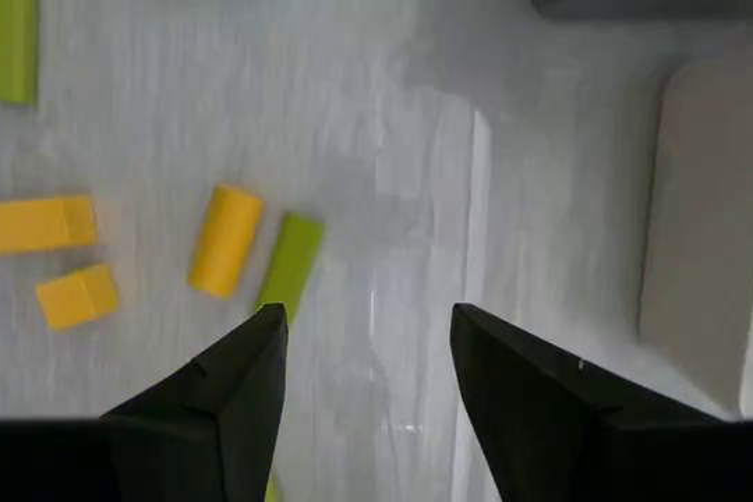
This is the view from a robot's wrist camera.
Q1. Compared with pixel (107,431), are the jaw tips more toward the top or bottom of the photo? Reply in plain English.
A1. The jaw tips are closer to the top edge than pixel (107,431).

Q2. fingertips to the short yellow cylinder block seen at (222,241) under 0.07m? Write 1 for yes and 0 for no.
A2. 0

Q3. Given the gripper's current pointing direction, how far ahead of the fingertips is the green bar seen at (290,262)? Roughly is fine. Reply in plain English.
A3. The remaining forward travel before the fingers are even with the green bar seen at (290,262) is 15cm.

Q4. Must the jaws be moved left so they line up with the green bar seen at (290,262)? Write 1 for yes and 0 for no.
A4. 1

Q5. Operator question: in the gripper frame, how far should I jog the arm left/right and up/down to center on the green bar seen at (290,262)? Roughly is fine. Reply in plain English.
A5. Aligning the claw with the green bar seen at (290,262) in the tool frame takes 3cm left and 5cm down.

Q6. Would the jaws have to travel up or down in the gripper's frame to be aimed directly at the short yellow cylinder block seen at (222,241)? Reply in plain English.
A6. To aim directly at the short yellow cylinder block seen at (222,241), the end effector must shift, in its own frame, down.

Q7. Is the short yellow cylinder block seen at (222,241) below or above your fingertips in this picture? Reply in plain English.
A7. In the picture, the short yellow cylinder block seen at (222,241) is above the fingertips.

